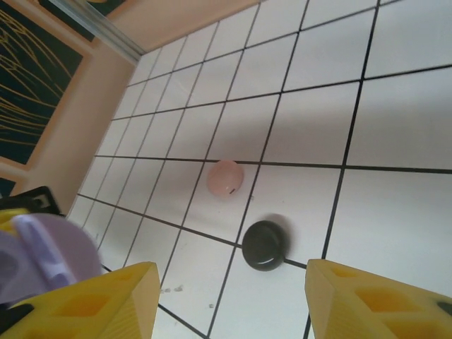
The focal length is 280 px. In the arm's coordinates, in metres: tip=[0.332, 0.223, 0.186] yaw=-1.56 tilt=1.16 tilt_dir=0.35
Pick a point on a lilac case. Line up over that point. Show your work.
Lilac case: pixel (48, 256)
Going straight down, the gripper lands at: (374, 317)
Gap right in the image: about -0.052 m
Gap up in the image: about 0.007 m
Image right, in the arm's axes = (cos(yaw), sin(yaw)) = (cos(-1.56), sin(-1.56)) = (0.011, -1.000)
Image up, in the arm's axes = (-sin(yaw), cos(yaw)) = (1.000, 0.011)
Move = gap right * image right + gap up * image up = -0.052 * (0.011, -1.000) + 0.007 * (1.000, 0.011) = (0.006, 0.052) m
Goal = tip + move = (0.332, 0.223) + (0.006, 0.052) = (0.338, 0.275) m
Distance to move = sqrt(0.006^2 + 0.052^2) = 0.052 m
Lined up before moving (within 0.02 m)? 0.052 >= 0.02, so no
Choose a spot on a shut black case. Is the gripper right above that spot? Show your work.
Shut black case: pixel (264, 245)
Going straight down, the gripper lands at: (374, 317)
Gap right in the image: about -0.076 m
Gap up in the image: about 0.066 m
Image right, in the arm's axes = (cos(yaw), sin(yaw)) = (cos(-1.56), sin(-1.56)) = (0.011, -1.000)
Image up, in the arm's axes = (-sin(yaw), cos(yaw)) = (1.000, 0.011)
Move = gap right * image right + gap up * image up = -0.076 * (0.011, -1.000) + 0.066 * (1.000, 0.011) = (0.065, 0.077) m
Goal = tip + move = (0.332, 0.223) + (0.065, 0.077) = (0.397, 0.300) m
Distance to move = sqrt(0.065^2 + 0.077^2) = 0.101 m
Lined up (within 0.02 m)? 0.101 >= 0.02, so no
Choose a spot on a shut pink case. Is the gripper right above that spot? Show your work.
Shut pink case: pixel (225, 176)
Going straight down, the gripper lands at: (374, 317)
Gap right in the image: about -0.119 m
Gap up in the image: about 0.158 m
Image right, in the arm's axes = (cos(yaw), sin(yaw)) = (cos(-1.56), sin(-1.56)) = (0.011, -1.000)
Image up, in the arm's axes = (-sin(yaw), cos(yaw)) = (1.000, 0.011)
Move = gap right * image right + gap up * image up = -0.119 * (0.011, -1.000) + 0.158 * (1.000, 0.011) = (0.157, 0.121) m
Goal = tip + move = (0.332, 0.223) + (0.157, 0.121) = (0.489, 0.344) m
Distance to move = sqrt(0.157^2 + 0.121^2) = 0.198 m
Lined up (within 0.02 m)? 0.198 >= 0.02, so no
